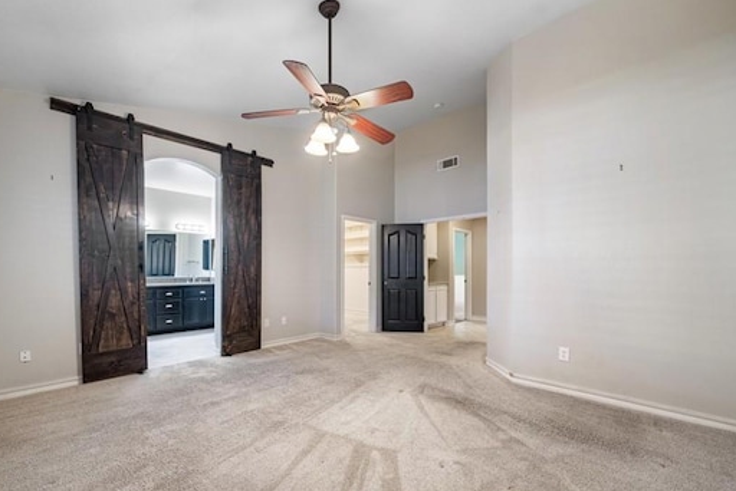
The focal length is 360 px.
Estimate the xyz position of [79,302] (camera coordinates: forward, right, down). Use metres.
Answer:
(3.43, -2.93, 0.58)

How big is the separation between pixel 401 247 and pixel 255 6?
4326mm

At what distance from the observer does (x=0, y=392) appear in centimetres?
298

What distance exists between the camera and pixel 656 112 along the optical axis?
3.01 metres

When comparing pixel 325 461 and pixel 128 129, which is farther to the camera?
pixel 128 129

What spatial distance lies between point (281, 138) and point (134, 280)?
2868 millimetres

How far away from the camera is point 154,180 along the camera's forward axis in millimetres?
6414

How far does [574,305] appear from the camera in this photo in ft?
10.9

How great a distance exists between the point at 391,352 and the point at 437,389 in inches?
58.5

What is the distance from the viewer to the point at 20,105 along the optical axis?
323cm

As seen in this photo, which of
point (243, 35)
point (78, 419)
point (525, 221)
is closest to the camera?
point (78, 419)

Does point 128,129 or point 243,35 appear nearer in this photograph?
point 243,35

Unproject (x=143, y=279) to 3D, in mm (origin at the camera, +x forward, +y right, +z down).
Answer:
(3854, -2537, 384)

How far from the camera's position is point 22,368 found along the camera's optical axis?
10.2 feet

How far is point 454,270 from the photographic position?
7.72 meters

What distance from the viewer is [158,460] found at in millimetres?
2054

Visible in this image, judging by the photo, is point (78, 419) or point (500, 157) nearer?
point (78, 419)

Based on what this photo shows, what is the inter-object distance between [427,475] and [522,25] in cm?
380

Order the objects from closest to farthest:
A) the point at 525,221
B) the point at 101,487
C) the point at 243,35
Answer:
the point at 101,487 < the point at 243,35 < the point at 525,221

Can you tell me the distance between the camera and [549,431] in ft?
8.33

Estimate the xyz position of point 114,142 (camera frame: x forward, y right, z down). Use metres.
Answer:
(3.72, -2.73, -1.10)

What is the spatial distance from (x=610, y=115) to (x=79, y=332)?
17.6ft

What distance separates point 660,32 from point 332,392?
13.1 feet
